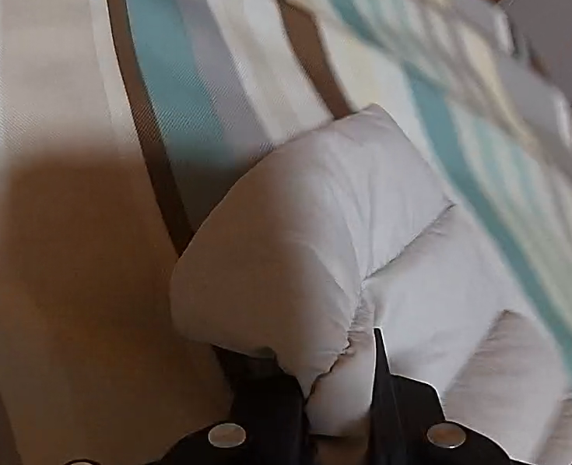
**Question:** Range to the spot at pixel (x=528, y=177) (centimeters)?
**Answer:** 23.8 centimeters

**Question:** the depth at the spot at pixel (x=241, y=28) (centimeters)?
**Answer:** 21.3 centimeters

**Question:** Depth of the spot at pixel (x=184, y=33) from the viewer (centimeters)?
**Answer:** 19.7 centimeters

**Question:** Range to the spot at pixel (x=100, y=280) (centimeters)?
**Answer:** 13.2 centimeters

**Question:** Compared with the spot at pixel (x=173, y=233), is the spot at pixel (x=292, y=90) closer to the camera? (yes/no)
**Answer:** no

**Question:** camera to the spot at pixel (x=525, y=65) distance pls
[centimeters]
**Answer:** 31.1 centimeters

